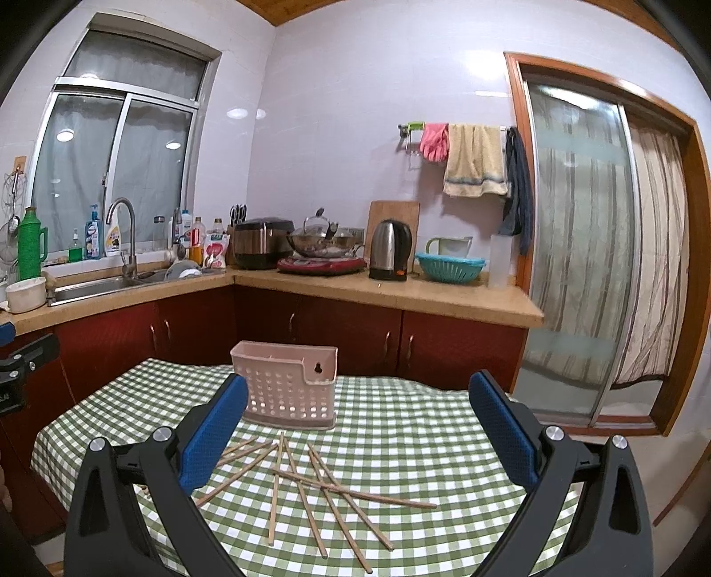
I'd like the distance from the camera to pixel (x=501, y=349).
679 mm

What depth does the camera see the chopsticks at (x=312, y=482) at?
330 mm

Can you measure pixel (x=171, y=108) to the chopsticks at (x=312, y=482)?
2006 mm

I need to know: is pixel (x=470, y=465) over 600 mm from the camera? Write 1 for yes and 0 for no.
0

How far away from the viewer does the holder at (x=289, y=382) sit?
437 mm

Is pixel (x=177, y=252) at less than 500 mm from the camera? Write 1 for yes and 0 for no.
0

